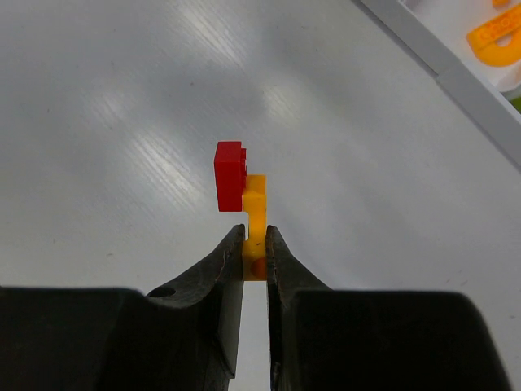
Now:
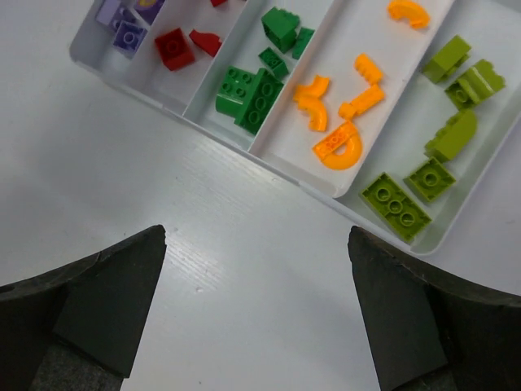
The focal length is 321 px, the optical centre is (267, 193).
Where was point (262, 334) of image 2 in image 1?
[339, 240]
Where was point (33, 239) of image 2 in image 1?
[67, 64]
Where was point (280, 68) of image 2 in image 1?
out of view
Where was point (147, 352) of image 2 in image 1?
[194, 232]
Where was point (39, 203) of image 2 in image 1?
[82, 16]
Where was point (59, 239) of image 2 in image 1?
[103, 71]
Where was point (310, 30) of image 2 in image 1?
out of view
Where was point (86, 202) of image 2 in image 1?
[148, 30]
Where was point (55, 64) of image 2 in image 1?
out of view
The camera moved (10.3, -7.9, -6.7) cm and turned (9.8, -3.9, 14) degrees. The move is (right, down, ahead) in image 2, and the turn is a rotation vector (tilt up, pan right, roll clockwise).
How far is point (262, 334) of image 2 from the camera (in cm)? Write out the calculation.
Same point in image 1: (339, 240)
Lens distortion: small
With the camera's turn undone = (339, 240) rotated by (-9.8, 3.9, -14) degrees = (382, 276)
Shift in x = 382 - 262 = 120 px
Pixels from centre = 382 - 267 = 115 px
Depth = (focal length * move right - pixels from centre * move ahead) / shift = (321 * 10.3 - 115 * (-6.7)) / 120 = (3306.3 - (-770.5)) / 120 = 4076.8 / 120 = 34.0 cm
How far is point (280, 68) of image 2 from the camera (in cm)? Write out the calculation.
Same point in image 1: out of view, so can't triangulate
Depth: about 33.6 cm
